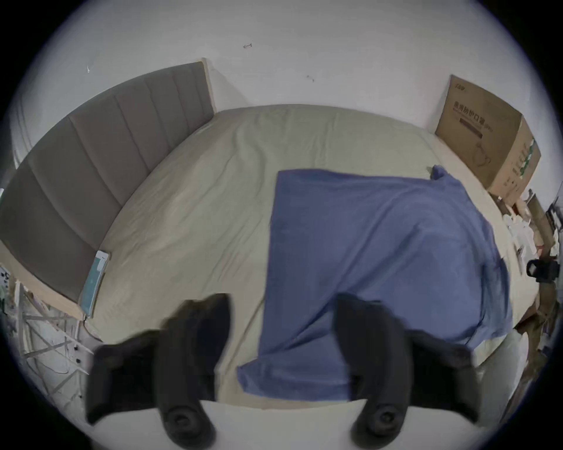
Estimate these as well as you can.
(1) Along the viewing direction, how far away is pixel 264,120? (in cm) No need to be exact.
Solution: 61 cm.
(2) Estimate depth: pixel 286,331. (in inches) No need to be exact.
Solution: 7 in.
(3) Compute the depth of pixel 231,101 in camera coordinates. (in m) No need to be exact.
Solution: 0.80 m.
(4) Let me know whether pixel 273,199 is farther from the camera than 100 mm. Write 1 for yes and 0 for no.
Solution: 1
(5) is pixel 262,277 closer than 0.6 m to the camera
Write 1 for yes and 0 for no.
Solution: 1
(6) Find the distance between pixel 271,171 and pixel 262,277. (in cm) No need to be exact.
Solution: 25 cm.
